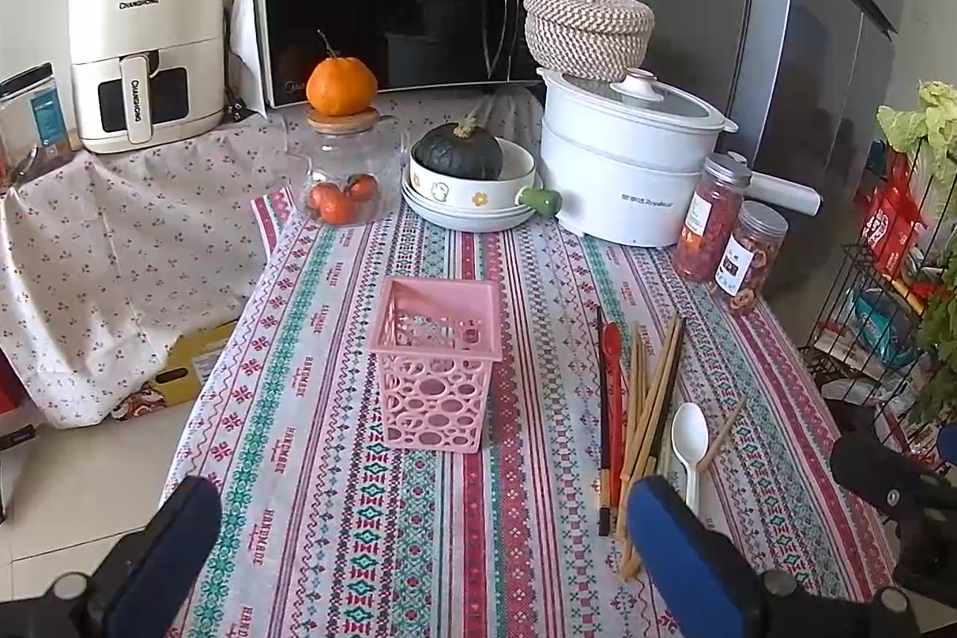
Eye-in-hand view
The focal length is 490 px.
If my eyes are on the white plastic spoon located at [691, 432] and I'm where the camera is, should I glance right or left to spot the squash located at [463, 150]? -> Left.
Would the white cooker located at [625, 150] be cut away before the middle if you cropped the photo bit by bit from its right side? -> Yes.
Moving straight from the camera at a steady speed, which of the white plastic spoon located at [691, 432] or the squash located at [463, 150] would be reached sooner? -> The white plastic spoon.
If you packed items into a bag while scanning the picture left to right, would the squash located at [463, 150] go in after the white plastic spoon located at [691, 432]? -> No.
